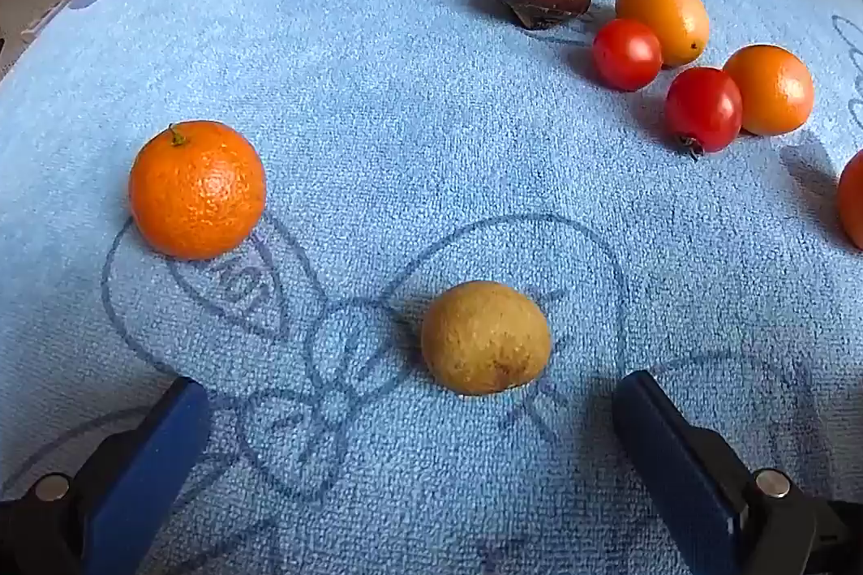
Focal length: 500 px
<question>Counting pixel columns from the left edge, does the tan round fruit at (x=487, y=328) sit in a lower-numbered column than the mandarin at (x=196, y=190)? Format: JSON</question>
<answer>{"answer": "no"}</answer>
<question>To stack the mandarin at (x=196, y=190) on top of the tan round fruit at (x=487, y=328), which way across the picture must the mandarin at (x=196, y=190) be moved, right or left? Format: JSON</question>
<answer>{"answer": "right"}</answer>
